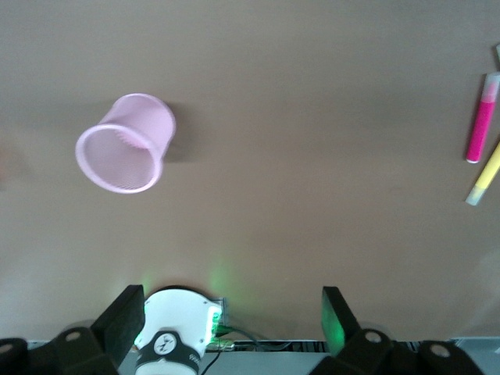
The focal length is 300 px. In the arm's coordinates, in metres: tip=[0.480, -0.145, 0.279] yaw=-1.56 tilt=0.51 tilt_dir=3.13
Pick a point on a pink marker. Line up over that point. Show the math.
Pink marker: at (488, 98)
Going straight down, the gripper lands at: (245, 114)
Offset right in the picture ~ 0.314 m
Offset up in the picture ~ 0.020 m
Picture right, in the arm's axes = (cos(yaw), sin(yaw)) = (cos(-1.56), sin(-1.56)) = (0.011, -1.000)
Picture up, in the arm's axes = (-sin(yaw), cos(yaw)) = (1.000, 0.011)
Move = offset right * picture right + offset up * picture up = 0.314 * (0.011, -1.000) + 0.020 * (1.000, 0.011) = (0.023, -0.314) m
New position = tip + move = (0.480, -0.145) + (0.023, -0.314) = (0.503, -0.459) m
Length of the move = sqrt(0.023**2 + (-0.314)**2) = 0.315 m
Already lined up (within 0.02 m)? 0.315 >= 0.02, so no
